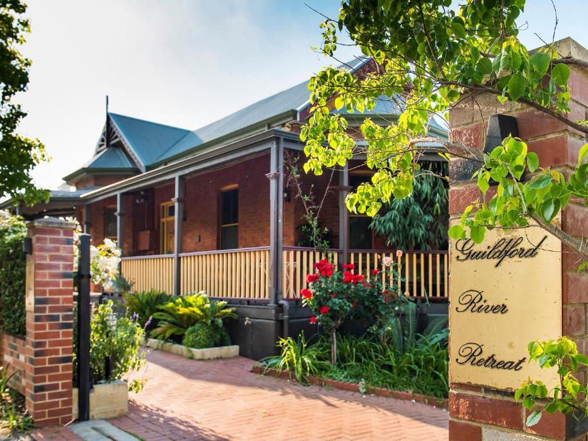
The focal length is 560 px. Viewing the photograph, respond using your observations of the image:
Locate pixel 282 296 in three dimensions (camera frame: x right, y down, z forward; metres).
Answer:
(-0.20, 1.28, 9.40)

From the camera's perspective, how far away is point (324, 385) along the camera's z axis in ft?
24.5

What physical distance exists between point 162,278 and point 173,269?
60 centimetres

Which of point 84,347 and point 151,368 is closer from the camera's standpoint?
point 84,347

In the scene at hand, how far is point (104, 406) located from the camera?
583cm

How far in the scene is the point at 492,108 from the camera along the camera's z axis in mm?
2325

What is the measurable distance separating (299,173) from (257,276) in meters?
3.33

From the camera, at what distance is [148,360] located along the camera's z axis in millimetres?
9358

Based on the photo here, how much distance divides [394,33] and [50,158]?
28.3 ft

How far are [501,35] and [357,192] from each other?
1132 millimetres

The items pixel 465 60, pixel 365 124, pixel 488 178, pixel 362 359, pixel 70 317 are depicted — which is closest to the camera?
pixel 488 178

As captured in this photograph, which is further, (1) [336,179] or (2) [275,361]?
(1) [336,179]

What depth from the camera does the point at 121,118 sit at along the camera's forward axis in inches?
789

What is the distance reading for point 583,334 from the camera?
218 centimetres

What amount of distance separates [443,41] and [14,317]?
5.82 metres

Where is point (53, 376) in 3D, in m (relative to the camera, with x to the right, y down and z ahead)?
(-2.32, 1.51, 5.44)

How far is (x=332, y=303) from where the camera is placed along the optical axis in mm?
7792

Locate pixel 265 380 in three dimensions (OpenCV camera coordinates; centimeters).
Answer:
(-40, 227, 791)

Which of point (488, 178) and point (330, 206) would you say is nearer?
point (488, 178)

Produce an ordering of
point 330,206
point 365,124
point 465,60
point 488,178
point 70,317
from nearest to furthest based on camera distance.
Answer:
1. point 488,178
2. point 465,60
3. point 365,124
4. point 70,317
5. point 330,206

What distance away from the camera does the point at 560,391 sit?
6.56 feet

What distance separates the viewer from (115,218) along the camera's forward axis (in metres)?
19.3

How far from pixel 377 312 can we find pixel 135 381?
136 inches
